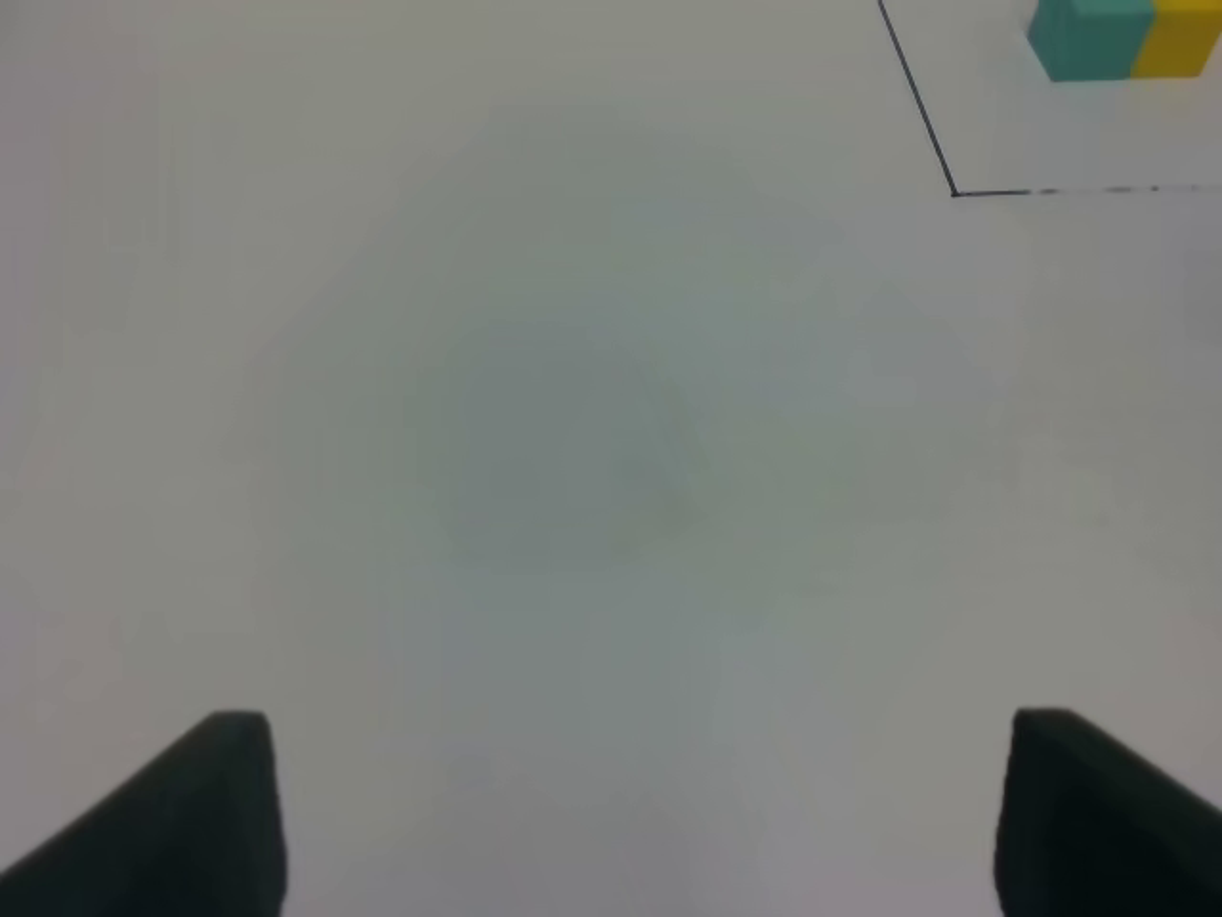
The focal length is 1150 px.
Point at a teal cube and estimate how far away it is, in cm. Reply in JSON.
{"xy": [1083, 39], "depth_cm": 56.3}
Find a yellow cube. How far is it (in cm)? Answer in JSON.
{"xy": [1180, 37], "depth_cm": 56.3}
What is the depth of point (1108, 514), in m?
0.426
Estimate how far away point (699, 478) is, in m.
0.429
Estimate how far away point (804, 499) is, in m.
0.425
